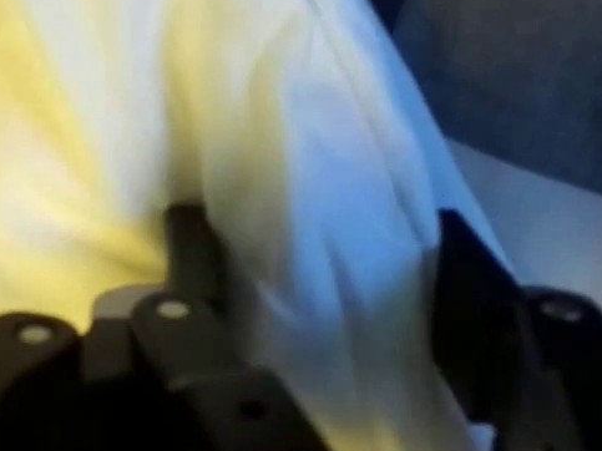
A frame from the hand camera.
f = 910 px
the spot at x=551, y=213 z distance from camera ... 7.6 inches.
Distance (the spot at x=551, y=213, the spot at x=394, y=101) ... 2.2 inches.
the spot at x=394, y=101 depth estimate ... 6.0 inches.
